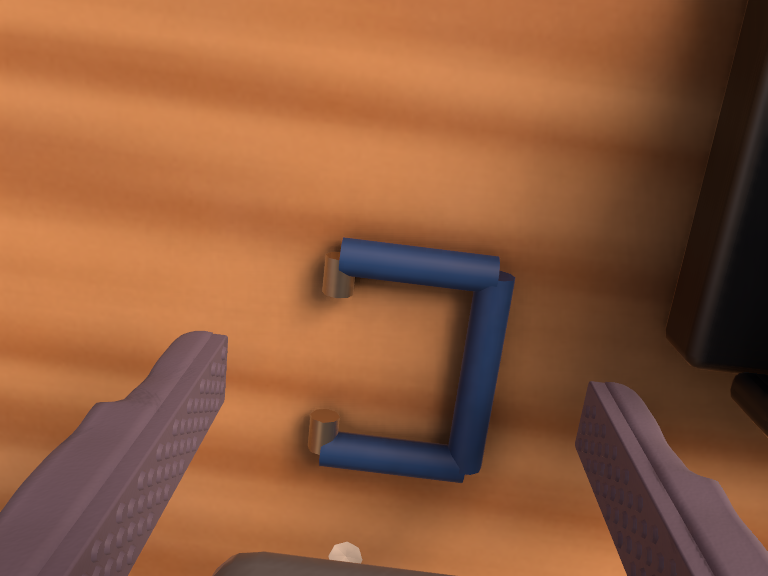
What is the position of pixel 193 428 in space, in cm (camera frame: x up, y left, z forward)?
(-2.7, 3.7, 14.2)

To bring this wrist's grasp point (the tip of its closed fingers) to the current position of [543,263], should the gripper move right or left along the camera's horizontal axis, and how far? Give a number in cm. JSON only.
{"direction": "right", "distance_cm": 3.7}

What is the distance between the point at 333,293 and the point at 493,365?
1.80 inches

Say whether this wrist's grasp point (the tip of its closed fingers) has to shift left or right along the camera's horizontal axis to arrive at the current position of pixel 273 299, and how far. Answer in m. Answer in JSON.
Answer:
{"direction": "left", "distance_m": 0.034}

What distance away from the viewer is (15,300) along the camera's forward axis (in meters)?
0.20

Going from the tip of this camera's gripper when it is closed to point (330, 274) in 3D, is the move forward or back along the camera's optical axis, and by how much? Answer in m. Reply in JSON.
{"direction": "forward", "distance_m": 0.019}

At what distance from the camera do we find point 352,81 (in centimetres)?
17.9

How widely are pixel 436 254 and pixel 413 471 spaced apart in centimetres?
6.1

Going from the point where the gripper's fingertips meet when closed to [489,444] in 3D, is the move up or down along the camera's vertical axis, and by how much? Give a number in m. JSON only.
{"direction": "down", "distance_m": 0.021}

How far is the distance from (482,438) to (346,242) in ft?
0.21

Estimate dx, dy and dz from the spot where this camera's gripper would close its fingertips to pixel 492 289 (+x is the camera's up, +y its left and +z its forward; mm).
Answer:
(23, -23, 17)

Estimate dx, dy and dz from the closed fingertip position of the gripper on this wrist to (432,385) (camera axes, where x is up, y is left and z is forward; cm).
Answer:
(-0.4, -0.9, 3.7)

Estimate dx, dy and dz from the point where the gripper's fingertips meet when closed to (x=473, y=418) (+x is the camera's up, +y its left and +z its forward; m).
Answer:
(-0.011, -0.019, 0.028)

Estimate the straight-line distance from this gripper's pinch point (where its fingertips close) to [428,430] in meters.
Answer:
0.04

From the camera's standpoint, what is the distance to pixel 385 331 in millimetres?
199

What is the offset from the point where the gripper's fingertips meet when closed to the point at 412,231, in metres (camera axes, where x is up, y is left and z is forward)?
(0.038, -0.003, 0.023)

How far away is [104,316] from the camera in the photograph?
0.659 ft

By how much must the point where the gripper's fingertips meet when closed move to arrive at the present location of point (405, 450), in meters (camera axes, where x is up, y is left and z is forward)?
(-0.021, -0.001, 0.034)

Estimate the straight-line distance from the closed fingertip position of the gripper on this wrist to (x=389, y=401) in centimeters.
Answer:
4.0

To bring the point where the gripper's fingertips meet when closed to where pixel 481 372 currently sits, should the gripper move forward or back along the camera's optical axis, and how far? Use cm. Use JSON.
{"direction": "forward", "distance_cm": 2.4}
